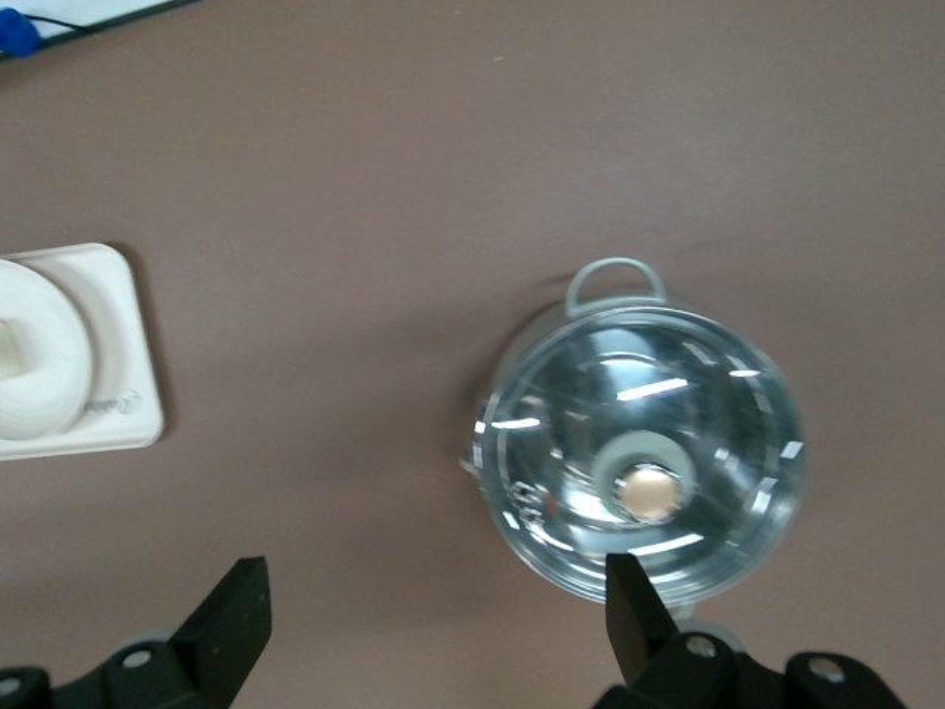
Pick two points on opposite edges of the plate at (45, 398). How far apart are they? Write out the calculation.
Physical span: about 17.5 cm
Edges: (46, 279), (46, 435)
Apparent span = 435 - 279 = 156 px
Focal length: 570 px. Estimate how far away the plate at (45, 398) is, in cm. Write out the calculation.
Distance = focal length * physical span / apparent span = 570 * 17.5 / 156 = 63.9 cm
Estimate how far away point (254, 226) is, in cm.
56.9
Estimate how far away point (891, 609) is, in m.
0.57
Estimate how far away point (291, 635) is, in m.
0.65
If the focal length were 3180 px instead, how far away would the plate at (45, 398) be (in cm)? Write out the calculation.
Distance = focal length * physical span / apparent span = 3180 * 17.5 / 156 = 356.7 cm
